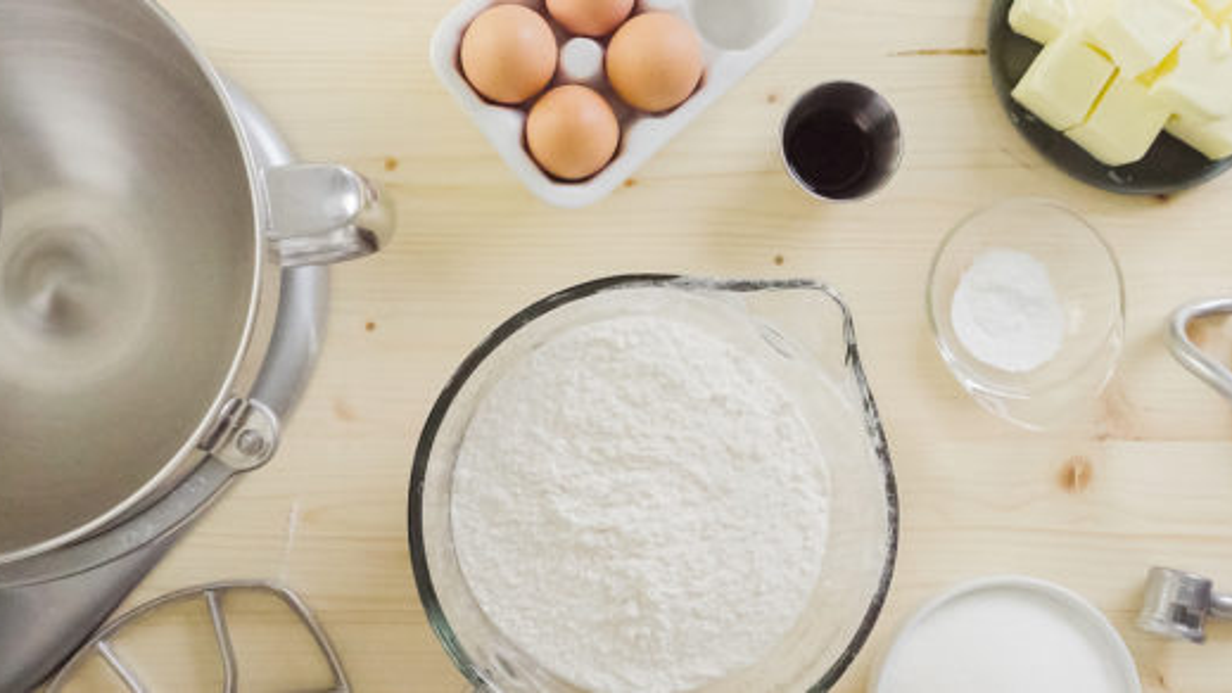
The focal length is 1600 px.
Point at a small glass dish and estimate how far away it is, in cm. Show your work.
Pixel: (1076, 300)
Edge pixels: (1017, 200), (1055, 426)
Apparent size = sqrt((1055 - 1017)**2 + (426 - 200)**2) = 229 px
Actual size ~ 10.2 cm
Distance = focal length * actual size / apparent size = 1600 * 10.2 / 229 = 71.3 cm
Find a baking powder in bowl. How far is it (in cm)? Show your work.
Pixel: (1010, 312)
Edge pixels: (983, 252), (1033, 369)
Apparent size = sqrt((1033 - 983)**2 + (369 - 252)**2) = 127 px
Actual size ~ 5.7 cm
Distance = focal length * actual size / apparent size = 1600 * 5.7 / 127 = 71.8 cm
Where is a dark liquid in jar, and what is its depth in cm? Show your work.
Pixel: (841, 141)
Edge pixels: (786, 119), (898, 162)
Apparent size = sqrt((898 - 786)**2 + (162 - 119)**2) = 120 px
Actual size ~ 5.3 cm
Distance = focal length * actual size / apparent size = 1600 * 5.3 / 120 = 70.7 cm
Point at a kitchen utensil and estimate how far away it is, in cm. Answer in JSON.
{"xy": [1197, 592], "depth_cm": 69.1}
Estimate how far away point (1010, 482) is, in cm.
70.8
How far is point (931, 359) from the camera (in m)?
0.71
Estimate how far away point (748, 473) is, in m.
0.63
